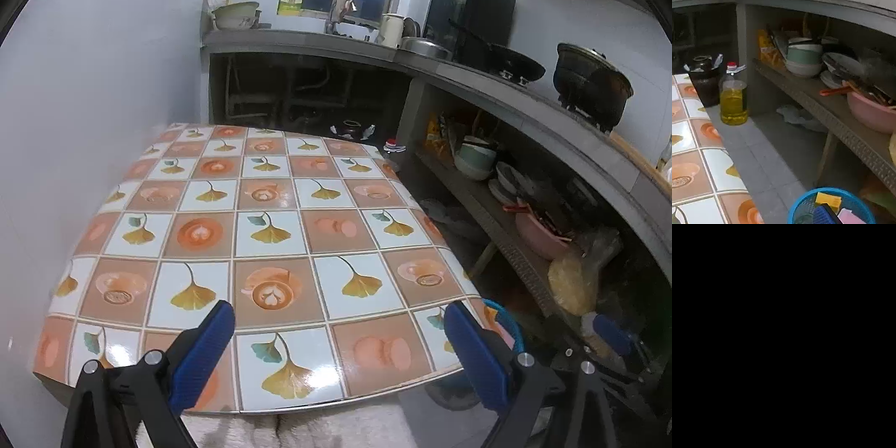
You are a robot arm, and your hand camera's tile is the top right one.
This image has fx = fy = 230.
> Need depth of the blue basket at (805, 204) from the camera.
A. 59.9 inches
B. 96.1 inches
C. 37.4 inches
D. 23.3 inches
D
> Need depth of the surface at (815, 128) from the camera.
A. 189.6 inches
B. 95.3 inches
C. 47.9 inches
C
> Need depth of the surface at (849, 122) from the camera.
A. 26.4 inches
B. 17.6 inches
A
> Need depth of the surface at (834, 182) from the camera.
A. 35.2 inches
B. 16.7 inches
A
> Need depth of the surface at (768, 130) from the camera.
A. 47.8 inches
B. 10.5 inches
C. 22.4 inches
A
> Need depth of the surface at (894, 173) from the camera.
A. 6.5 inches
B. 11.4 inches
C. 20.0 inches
C
